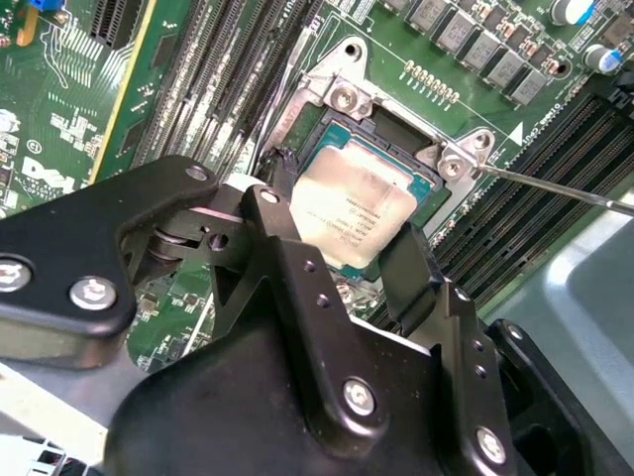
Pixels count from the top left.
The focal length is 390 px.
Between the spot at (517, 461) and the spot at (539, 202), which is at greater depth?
the spot at (539, 202)
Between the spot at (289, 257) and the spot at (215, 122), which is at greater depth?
the spot at (215, 122)
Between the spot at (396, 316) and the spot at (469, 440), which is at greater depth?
the spot at (396, 316)
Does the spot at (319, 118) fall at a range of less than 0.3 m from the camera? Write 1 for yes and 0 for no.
1
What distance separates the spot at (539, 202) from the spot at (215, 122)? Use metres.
0.127 m
